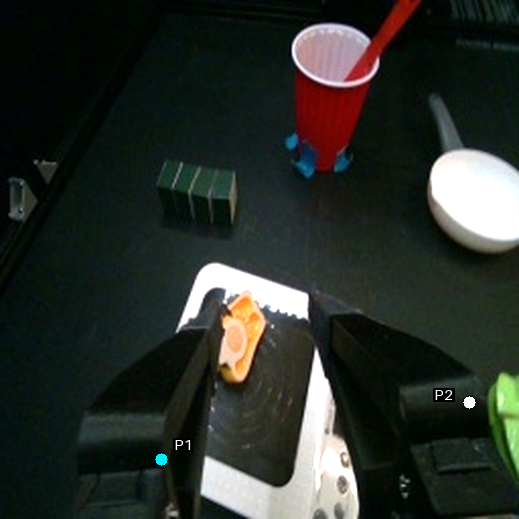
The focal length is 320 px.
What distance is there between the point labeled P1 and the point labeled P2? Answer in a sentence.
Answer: The distance separating the point labeled P1 and the point labeled P2 is roughly 70 millimetres.
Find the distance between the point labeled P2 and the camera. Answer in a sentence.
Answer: The range from the camera to the point labeled P2 is 72 millimetres.
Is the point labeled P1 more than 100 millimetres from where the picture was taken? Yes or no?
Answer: no
